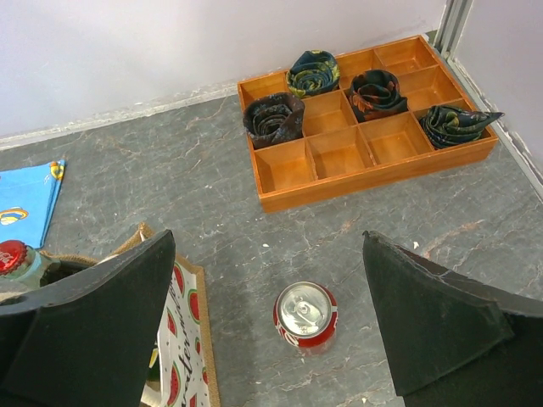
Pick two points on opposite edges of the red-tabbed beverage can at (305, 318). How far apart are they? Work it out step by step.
Physical size ≈ 6.1 cm
Endpoints: (273, 318), (337, 318)
Size in the image = 337 - 273 = 64 px
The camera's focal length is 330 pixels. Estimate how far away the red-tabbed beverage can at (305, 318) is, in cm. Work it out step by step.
Depth = focal length · physical size / size in the image = 330 · 6.1 / 64 = 31.5 cm
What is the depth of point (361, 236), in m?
0.467
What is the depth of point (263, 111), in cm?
54.8
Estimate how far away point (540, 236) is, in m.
0.427
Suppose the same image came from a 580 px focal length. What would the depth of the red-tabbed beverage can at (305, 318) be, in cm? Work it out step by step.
Depth = focal length · physical size / size in the image = 580 · 6.1 / 64 = 55.3 cm
